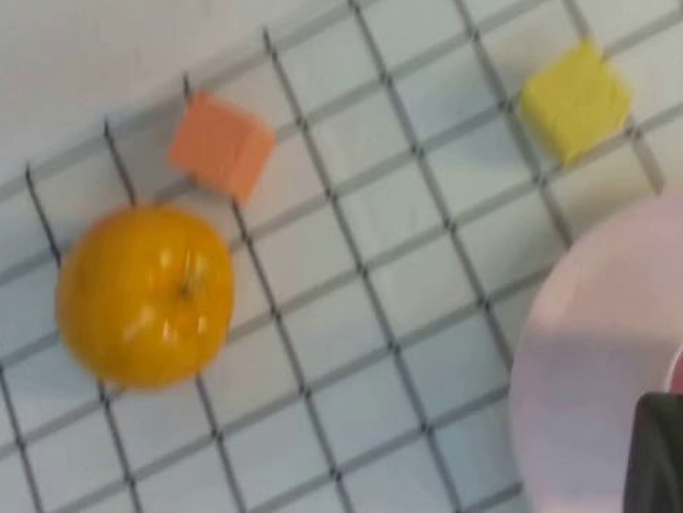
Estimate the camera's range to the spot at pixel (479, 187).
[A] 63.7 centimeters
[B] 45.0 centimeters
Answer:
B
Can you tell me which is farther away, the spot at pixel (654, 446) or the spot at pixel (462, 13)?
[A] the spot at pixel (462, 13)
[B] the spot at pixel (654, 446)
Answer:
A
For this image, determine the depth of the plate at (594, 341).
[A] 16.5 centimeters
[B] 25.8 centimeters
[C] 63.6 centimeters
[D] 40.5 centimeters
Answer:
D
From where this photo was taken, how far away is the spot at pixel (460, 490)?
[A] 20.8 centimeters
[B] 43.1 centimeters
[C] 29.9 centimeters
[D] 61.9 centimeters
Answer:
B
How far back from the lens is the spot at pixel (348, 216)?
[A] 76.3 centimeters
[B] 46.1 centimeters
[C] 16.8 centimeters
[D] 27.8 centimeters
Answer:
B
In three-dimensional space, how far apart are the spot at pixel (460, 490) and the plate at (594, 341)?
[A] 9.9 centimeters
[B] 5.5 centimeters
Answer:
A
